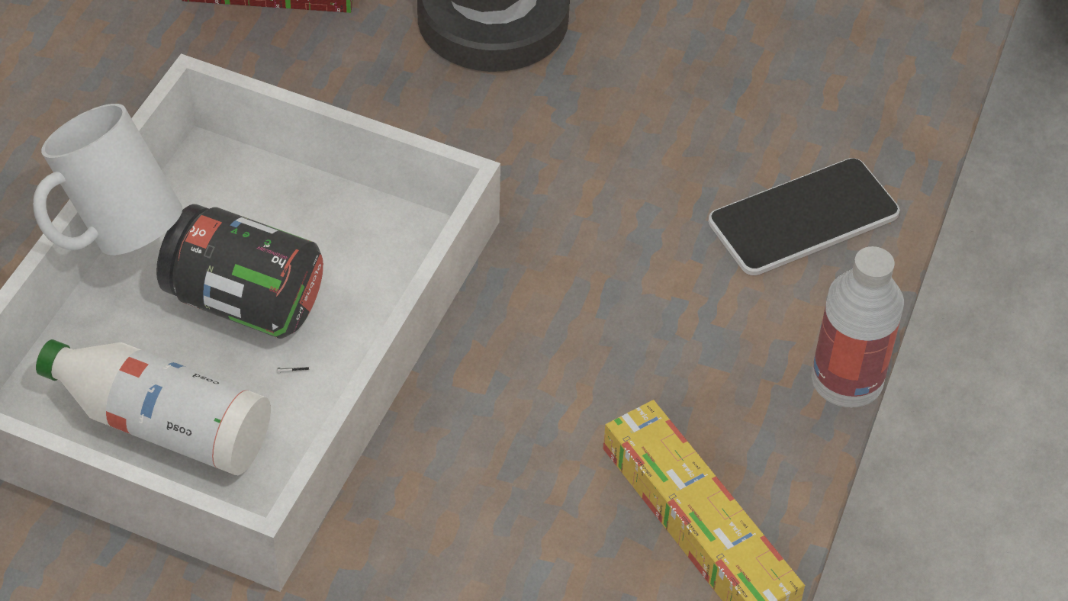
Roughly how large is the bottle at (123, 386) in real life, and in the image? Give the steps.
Physical size ~ 18.8 cm
Edge pixels: (39, 354), (262, 440)
Apparent size = sqrt((262 - 39)**2 + (440 - 354)**2) = 239 px
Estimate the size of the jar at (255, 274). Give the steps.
Physical size ~ 13.0 cm
Edge pixels: (163, 240), (315, 297)
Apparent size = sqrt((315 - 163)**2 + (297 - 240)**2) = 162 px
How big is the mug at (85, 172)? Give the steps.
Physical size ~ 11.6 cm
Edge pixels: (59, 128), (131, 251)
Apparent size = sqrt((131 - 59)**2 + (251 - 128)**2) = 143 px
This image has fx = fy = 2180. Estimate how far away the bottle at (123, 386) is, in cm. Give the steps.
Depth = focal length * physical size / apparent size = 2180 * 18.8 / 239 = 171.5 cm
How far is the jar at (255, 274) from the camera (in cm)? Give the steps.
Depth = focal length * physical size / apparent size = 2180 * 13.0 / 162 = 174.9 cm
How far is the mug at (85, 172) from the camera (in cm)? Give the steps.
Depth = focal length * physical size / apparent size = 2180 * 11.6 / 143 = 176.8 cm
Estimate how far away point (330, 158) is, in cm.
186.7
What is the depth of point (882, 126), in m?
1.940
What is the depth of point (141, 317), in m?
1.780
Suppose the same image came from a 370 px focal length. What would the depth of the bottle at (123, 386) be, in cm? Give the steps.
Depth = focal length * physical size / apparent size = 370 * 18.8 / 239 = 29.1 cm
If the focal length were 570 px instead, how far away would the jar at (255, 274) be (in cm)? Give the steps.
Depth = focal length * physical size / apparent size = 570 * 13.0 / 162 = 45.7 cm
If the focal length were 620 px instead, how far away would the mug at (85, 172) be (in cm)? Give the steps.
Depth = focal length * physical size / apparent size = 620 * 11.6 / 143 = 50.3 cm
